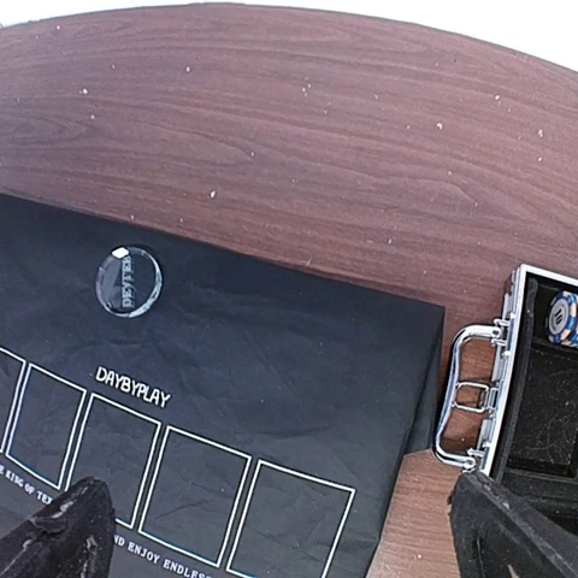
From the viewpoint of this photo, the case located at (x=536, y=402) is 263 millimetres away.
Compared with the jaws, the case located at (x=536, y=402) is off to the right.
